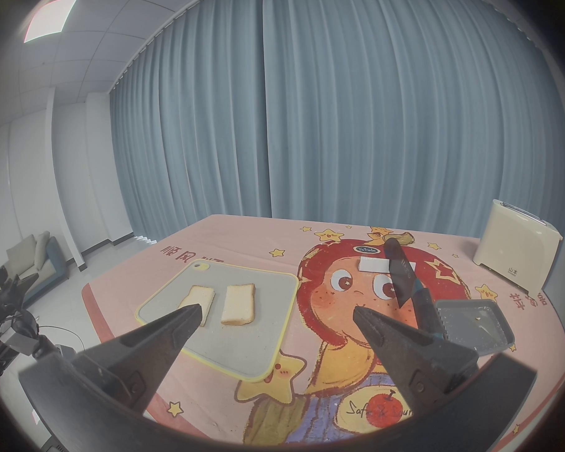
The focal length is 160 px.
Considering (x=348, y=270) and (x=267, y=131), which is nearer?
(x=348, y=270)

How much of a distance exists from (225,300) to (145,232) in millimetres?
2917

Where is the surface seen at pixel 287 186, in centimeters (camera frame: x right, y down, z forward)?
(3.1, -26.0, 106.6)

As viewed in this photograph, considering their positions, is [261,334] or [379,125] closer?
[261,334]

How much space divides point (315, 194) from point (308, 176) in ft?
0.42

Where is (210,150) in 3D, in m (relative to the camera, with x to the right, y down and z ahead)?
(-0.600, -0.634, 1.213)

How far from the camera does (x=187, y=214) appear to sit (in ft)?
5.20

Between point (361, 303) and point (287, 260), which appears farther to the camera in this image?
point (287, 260)

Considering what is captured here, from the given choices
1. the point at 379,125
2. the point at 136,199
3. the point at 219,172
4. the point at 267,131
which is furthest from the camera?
the point at 136,199

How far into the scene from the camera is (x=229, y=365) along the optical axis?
0.14m

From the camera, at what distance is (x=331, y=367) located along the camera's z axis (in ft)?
0.47

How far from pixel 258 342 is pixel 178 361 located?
0.11 meters

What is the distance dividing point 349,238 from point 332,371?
0.34m

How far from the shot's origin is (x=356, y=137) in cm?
80.0

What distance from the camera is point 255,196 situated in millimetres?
1173

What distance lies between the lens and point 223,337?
18.1 centimetres

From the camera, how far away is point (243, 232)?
50.1 centimetres

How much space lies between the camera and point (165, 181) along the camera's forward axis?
4.987 ft

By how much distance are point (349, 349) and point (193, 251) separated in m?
0.42

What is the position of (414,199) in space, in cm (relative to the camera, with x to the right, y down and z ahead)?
(78.7, -15.9, 79.5)

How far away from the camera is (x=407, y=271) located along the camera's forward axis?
20.3 cm

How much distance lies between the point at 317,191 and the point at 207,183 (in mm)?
953

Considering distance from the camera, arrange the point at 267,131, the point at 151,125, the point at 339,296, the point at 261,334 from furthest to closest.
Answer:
the point at 151,125, the point at 267,131, the point at 339,296, the point at 261,334
